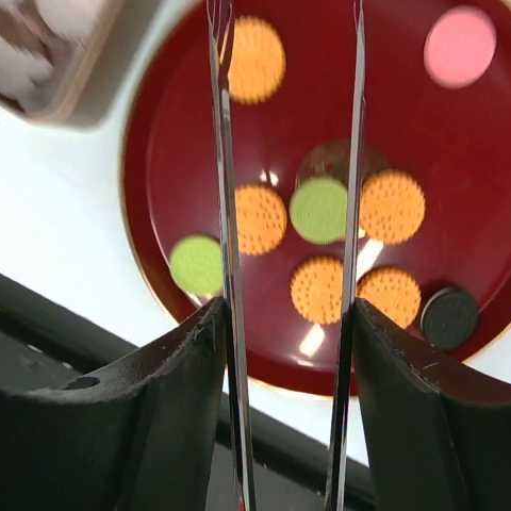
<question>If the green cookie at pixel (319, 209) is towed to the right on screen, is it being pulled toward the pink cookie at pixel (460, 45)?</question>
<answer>yes</answer>
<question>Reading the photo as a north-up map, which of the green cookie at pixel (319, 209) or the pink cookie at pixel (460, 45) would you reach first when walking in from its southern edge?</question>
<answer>the green cookie</answer>
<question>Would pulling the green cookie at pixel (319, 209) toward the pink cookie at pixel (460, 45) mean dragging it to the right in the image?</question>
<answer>yes</answer>
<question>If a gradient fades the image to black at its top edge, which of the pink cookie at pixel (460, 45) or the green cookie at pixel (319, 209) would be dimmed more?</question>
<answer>the pink cookie</answer>
